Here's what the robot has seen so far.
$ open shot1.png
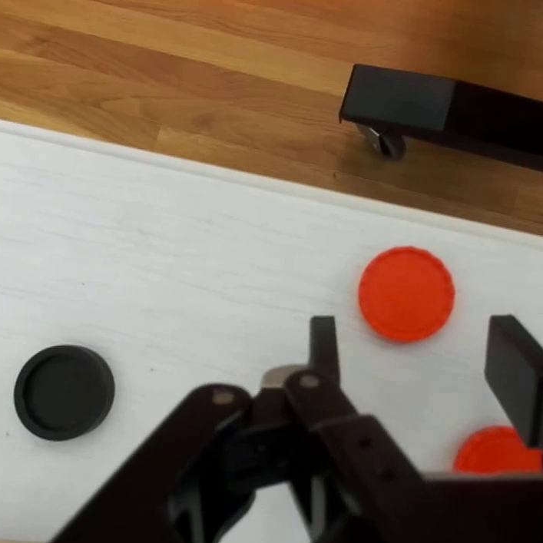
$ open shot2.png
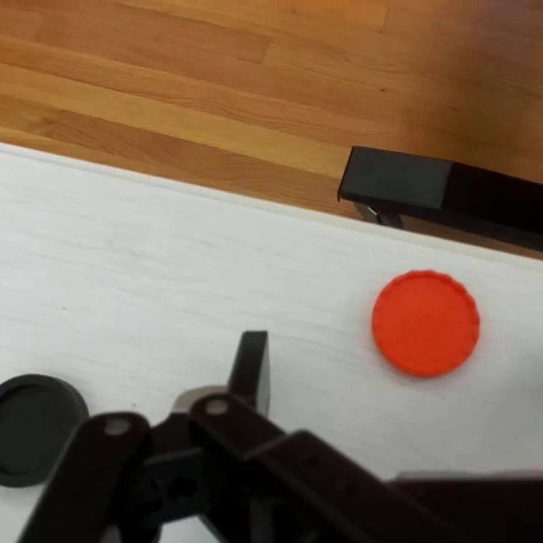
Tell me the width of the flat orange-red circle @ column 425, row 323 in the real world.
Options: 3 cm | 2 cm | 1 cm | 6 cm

3 cm

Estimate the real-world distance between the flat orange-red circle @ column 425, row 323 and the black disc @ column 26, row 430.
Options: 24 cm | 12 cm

12 cm

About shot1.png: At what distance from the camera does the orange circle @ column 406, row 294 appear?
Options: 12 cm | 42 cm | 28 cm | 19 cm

19 cm

